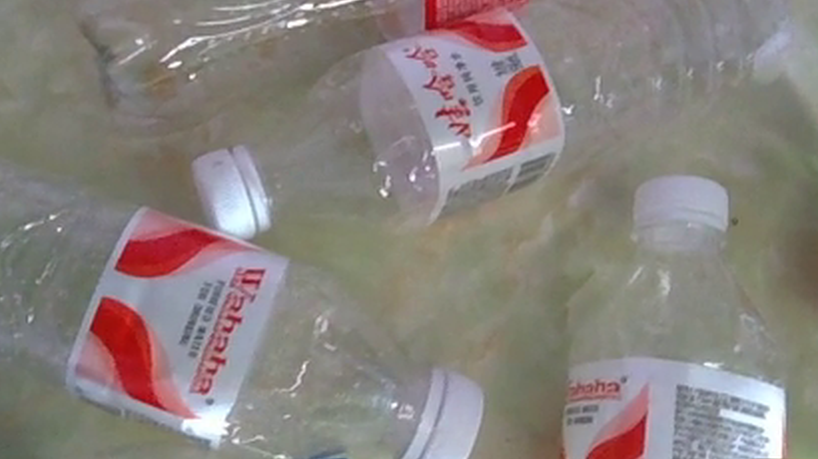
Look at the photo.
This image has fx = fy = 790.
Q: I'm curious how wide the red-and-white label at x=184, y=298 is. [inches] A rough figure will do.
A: around 2 inches
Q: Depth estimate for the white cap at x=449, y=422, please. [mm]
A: around 240 millimetres
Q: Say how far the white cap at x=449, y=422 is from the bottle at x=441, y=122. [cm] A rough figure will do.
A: around 9 centimetres
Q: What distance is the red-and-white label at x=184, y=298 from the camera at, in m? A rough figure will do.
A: around 0.22 metres
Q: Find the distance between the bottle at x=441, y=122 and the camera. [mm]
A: around 253 millimetres
